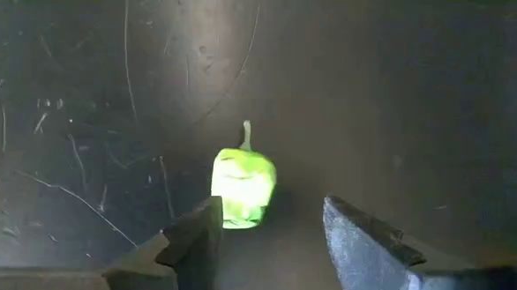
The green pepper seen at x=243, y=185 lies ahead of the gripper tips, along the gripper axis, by 0.9 centimeters.
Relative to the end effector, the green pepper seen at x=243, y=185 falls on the left.
